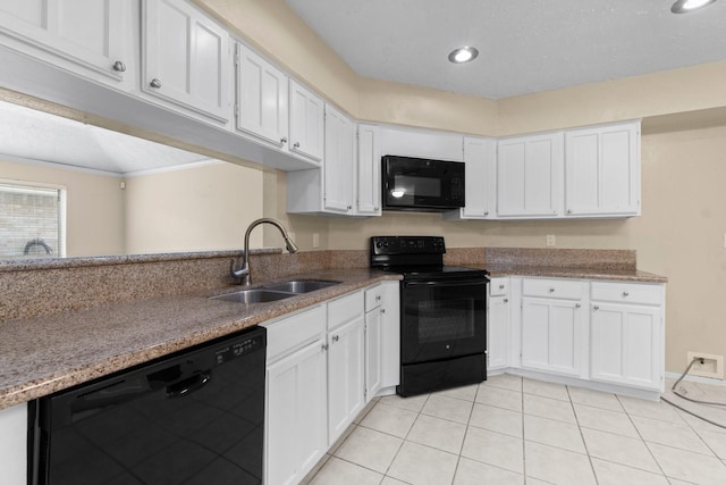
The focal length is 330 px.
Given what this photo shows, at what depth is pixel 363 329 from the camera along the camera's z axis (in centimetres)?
211

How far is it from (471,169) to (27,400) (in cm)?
314

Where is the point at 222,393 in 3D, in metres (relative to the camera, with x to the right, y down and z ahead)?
(-0.45, 0.48, 1.04)

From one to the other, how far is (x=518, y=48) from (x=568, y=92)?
897 mm

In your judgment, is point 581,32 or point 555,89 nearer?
point 581,32

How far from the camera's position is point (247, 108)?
5.33 feet

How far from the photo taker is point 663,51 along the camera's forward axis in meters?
2.34

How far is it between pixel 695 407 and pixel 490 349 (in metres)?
1.38

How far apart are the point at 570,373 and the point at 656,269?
1259 millimetres

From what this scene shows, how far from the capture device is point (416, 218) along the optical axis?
10.7ft

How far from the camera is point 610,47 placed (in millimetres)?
2301

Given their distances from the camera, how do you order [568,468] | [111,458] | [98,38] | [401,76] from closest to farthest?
[111,458] → [98,38] → [568,468] → [401,76]

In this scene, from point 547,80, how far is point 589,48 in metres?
0.46

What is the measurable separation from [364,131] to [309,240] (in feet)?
3.42

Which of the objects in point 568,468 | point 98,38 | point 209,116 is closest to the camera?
point 98,38

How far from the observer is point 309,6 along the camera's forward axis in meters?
1.91

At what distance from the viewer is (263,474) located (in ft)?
4.07

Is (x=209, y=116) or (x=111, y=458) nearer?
(x=111, y=458)

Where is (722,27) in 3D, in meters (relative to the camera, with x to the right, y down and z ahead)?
(2.28, -1.36, 2.07)

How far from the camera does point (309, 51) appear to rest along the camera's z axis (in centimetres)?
210

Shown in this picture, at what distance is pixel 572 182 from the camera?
2.86 meters

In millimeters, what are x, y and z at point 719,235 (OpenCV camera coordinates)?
(2944, -56, 2686)
